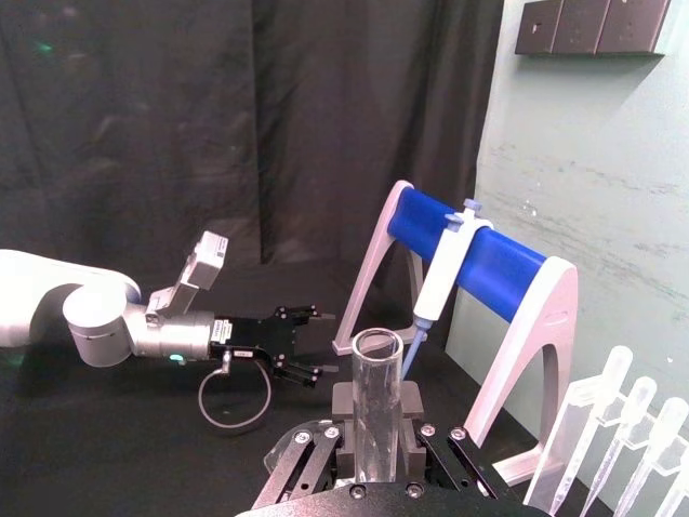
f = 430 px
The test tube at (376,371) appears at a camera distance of 0.13 m.
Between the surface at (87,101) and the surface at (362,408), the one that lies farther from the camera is the surface at (87,101).
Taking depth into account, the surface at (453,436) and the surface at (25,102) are 0.83 m apart.
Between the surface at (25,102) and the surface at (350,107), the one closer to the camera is the surface at (25,102).
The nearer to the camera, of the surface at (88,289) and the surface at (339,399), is the surface at (339,399).
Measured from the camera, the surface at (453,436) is 0.13 m away.
